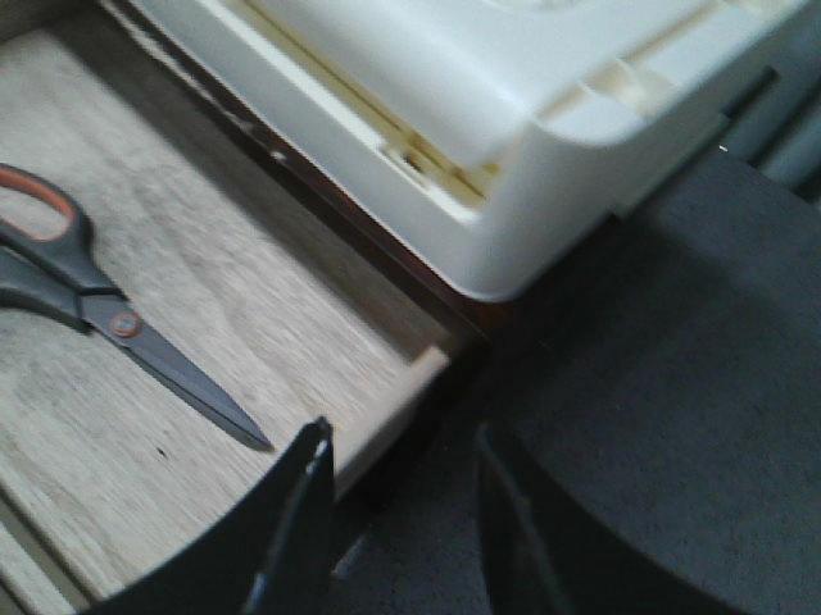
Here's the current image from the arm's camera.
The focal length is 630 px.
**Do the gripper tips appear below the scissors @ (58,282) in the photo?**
yes

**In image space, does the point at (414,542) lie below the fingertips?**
yes

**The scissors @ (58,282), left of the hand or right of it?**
left

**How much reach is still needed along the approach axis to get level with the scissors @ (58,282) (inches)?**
6.1

